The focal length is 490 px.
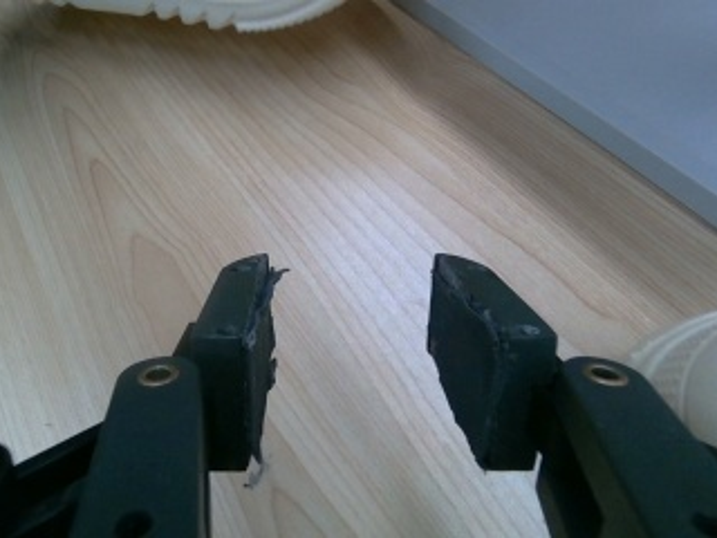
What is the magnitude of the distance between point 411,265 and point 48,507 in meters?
0.153

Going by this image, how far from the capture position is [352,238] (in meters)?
0.204

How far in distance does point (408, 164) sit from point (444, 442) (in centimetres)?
11.7

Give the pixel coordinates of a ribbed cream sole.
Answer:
[209,12]

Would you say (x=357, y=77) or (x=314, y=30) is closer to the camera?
(x=357, y=77)

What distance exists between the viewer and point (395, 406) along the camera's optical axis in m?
0.171

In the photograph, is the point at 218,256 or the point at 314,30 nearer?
the point at 218,256

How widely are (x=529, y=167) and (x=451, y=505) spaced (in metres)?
0.137

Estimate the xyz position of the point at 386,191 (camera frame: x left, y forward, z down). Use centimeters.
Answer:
(-1.2, 21.3, -3.3)

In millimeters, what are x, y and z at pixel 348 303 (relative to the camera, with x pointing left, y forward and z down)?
(4, 190, 14)

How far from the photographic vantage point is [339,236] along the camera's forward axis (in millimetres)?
205

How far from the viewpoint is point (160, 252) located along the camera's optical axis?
0.689ft

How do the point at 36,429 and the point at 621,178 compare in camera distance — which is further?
the point at 621,178

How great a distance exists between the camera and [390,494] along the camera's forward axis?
0.158m

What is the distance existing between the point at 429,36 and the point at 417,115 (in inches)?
2.16

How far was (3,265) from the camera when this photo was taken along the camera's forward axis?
0.706 feet

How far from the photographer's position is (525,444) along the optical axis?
0.264 ft

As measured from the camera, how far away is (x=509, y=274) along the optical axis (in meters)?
0.190
